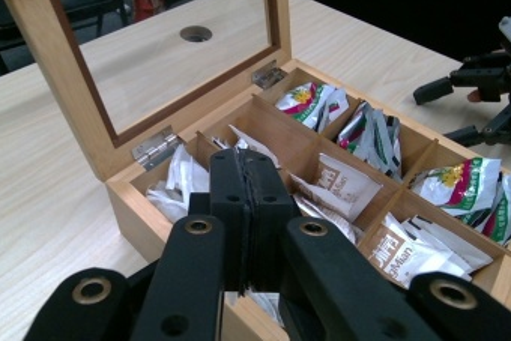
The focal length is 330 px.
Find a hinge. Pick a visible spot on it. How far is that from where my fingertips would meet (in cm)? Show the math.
Where the fingertips would meet: at (238, 182), depth ~ 11.4 cm
Hinge: at (155, 149), depth ~ 24.7 cm
Ahead = object depth - fingertip depth = 24.7 - 11.4 = 13.3 cm
Right of the fingertips ~ -5.1 cm
Down from the fingertips ~ -1.6 cm
Distance = sqrt(ahead**2 + right**2 + down**2) = sqrt(13.3**2 + (-5.1)**2 + (-1.6)**2) = 14.3 cm
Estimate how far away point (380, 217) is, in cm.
21.6
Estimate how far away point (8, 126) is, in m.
0.356
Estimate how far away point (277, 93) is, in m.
0.319
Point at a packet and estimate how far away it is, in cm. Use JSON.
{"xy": [457, 187], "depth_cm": 24.5}
